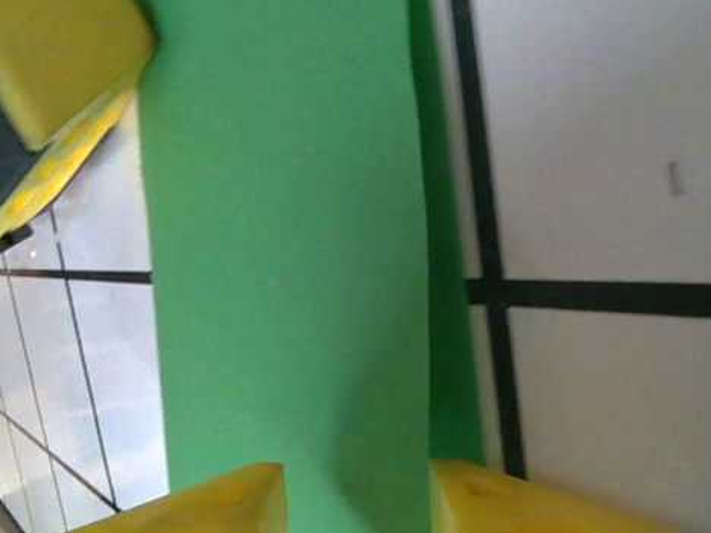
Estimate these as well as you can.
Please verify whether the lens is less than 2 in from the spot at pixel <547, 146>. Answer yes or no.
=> No
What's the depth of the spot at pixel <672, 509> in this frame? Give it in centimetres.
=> 7.2 cm or so.
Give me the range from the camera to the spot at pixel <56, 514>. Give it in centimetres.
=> 33.9 cm from the camera.
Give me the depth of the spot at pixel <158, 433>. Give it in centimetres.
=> That's 19.3 cm.
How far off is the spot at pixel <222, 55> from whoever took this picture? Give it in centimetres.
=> The camera is 12.2 cm from the spot at pixel <222, 55>.
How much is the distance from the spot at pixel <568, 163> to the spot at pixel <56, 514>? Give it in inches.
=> About 14.5 in.
